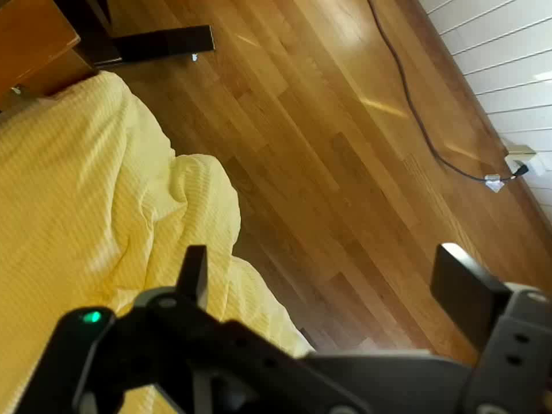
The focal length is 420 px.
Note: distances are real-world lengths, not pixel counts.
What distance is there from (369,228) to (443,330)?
0.664m

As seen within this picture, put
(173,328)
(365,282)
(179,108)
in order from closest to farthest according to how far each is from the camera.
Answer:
(173,328), (179,108), (365,282)

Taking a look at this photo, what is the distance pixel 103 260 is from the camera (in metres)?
0.530

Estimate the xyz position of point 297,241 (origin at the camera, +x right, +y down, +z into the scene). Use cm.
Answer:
(9.1, 15.0, 182.5)

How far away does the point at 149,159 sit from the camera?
25.49 inches

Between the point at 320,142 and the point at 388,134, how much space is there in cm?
30.6

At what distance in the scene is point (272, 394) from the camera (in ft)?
0.250

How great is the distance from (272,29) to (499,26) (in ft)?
2.747

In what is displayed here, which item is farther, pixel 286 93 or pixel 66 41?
pixel 286 93

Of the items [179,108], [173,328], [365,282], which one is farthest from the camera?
[365,282]

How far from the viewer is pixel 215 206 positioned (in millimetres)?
685

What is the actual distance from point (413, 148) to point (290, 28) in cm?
73.1

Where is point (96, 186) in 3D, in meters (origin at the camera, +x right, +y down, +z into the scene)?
(-0.235, -0.027, 0.536)

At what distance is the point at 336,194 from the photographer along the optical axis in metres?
1.834

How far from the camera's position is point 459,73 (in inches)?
74.27

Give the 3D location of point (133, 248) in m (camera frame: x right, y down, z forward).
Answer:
(-0.190, 0.056, 0.549)

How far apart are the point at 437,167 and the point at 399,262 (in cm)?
45.6

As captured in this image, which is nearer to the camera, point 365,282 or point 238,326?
point 238,326

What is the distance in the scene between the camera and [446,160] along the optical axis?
75.94 inches

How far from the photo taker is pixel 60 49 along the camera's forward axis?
0.485m

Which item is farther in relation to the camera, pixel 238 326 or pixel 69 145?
pixel 69 145

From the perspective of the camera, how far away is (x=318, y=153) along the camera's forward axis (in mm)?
1784

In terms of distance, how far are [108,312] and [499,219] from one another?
2.226 m
